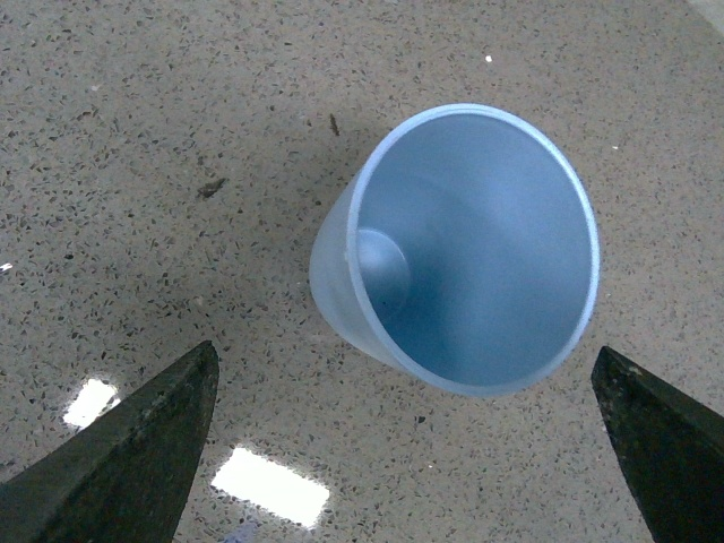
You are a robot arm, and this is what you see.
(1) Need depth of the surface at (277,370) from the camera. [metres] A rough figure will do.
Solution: About 0.20 metres.
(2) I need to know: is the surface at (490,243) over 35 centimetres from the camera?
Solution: Nope
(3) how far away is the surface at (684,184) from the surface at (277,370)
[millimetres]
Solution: approx 293 millimetres
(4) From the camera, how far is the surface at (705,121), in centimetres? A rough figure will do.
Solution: I'd estimate 32 centimetres.
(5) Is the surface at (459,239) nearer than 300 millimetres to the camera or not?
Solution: Yep
